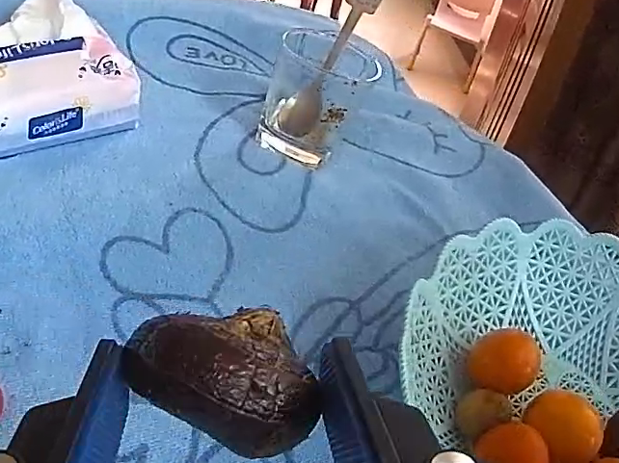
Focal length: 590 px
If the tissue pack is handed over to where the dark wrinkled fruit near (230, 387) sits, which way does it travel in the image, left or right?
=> right
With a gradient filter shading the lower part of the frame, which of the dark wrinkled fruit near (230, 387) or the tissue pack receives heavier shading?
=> the dark wrinkled fruit
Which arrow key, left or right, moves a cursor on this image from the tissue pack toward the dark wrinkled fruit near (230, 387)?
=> right
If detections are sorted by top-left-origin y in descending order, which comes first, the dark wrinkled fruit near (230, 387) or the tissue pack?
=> the dark wrinkled fruit
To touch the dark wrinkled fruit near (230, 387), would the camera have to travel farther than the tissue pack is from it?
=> no
